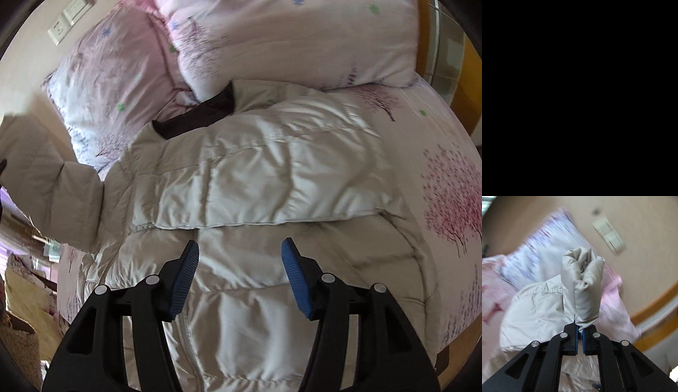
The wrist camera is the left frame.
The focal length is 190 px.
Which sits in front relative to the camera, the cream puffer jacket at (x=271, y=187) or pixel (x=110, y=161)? the cream puffer jacket at (x=271, y=187)
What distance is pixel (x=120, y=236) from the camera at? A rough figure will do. roughly 261 mm
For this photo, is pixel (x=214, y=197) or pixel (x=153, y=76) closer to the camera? pixel (x=214, y=197)
